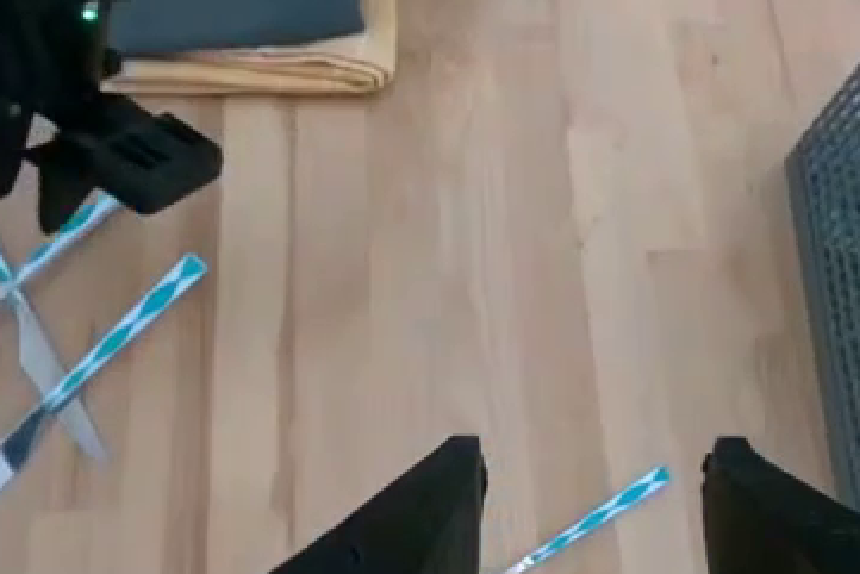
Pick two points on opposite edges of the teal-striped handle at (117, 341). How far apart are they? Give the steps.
Physical size ≈ 12.2 cm
Endpoints: (47, 412), (199, 260)
Apparent size = √((199 - 47)² + (412 - 260)²) = 215 px
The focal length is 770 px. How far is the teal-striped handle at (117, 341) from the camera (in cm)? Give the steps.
Depth = focal length × physical size / apparent size = 770 × 12.2 / 215 = 43.7 cm
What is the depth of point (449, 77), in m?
0.556
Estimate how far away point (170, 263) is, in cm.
47.7
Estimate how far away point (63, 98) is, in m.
0.347
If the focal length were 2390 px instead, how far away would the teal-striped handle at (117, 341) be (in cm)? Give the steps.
Depth = focal length × physical size / apparent size = 2390 × 12.2 / 215 = 135.6 cm
